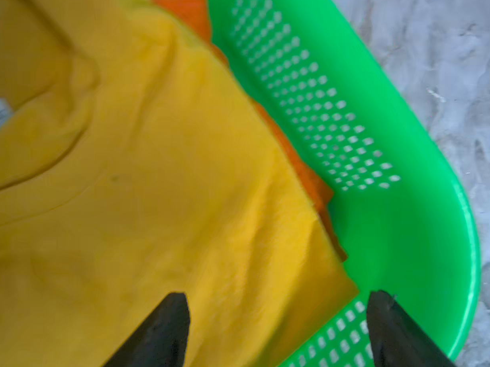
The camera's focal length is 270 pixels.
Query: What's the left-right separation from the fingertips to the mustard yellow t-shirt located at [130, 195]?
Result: Left by 8.2 centimetres
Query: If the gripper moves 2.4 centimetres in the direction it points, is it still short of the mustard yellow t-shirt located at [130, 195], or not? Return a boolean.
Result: True
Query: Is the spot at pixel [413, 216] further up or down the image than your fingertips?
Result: Up
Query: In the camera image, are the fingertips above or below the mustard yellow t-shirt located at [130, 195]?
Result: Below
